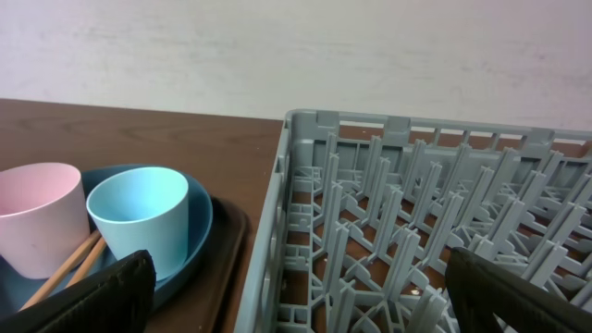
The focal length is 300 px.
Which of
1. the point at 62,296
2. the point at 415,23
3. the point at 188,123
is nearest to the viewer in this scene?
the point at 62,296

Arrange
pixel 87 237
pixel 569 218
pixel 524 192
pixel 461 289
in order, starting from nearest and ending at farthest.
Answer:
pixel 461 289 → pixel 87 237 → pixel 569 218 → pixel 524 192

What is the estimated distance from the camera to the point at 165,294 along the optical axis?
0.769ft

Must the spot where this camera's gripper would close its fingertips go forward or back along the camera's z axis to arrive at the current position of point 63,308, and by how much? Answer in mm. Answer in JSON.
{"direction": "back", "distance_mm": 34}

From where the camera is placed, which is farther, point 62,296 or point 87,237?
point 87,237

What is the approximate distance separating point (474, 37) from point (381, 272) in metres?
0.46

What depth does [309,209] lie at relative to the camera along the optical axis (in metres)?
0.36

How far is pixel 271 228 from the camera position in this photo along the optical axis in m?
0.21

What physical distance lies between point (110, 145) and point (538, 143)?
0.64 meters

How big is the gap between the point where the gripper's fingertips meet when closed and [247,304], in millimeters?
77

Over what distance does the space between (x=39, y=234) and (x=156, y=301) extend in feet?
0.34

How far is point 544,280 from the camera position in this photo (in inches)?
11.10

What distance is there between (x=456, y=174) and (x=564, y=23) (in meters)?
0.36

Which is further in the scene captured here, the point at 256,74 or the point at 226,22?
the point at 256,74

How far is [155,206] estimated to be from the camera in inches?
11.15

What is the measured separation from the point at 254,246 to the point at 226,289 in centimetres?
10.3

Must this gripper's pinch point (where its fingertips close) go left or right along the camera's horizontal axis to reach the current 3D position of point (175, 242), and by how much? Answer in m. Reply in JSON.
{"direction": "left", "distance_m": 0.099}

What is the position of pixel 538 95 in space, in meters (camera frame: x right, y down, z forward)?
(0.464, -0.131, 0.561)

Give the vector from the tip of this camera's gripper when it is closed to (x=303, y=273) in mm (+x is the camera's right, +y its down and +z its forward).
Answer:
(10, 68, 190)

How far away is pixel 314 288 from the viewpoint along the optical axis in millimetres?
268

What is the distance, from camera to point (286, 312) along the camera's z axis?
9.59 inches

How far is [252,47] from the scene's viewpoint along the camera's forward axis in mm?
552

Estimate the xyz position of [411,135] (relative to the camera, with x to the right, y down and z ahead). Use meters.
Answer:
(0.175, -0.044, 0.446)

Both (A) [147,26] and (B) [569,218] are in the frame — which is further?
(A) [147,26]

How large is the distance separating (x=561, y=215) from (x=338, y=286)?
10.90 inches

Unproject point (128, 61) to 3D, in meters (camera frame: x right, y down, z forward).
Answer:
(-0.322, -0.202, 0.580)

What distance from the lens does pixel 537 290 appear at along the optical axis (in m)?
0.07
